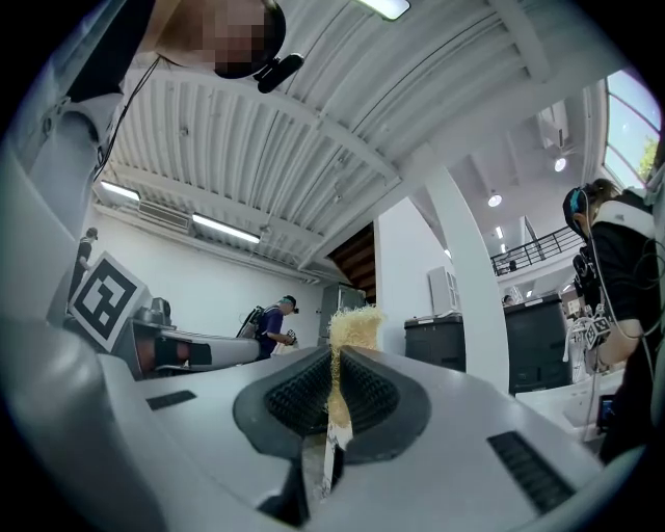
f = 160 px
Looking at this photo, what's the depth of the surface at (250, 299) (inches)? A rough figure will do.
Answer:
131 inches.
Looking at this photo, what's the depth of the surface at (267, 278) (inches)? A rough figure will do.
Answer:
147 inches.
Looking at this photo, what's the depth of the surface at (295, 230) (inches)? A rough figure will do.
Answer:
107 inches.
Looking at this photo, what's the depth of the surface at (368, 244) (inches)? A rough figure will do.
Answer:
107 inches.
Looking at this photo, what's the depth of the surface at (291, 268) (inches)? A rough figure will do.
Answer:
154 inches.
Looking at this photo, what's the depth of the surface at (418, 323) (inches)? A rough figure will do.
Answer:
49 inches.
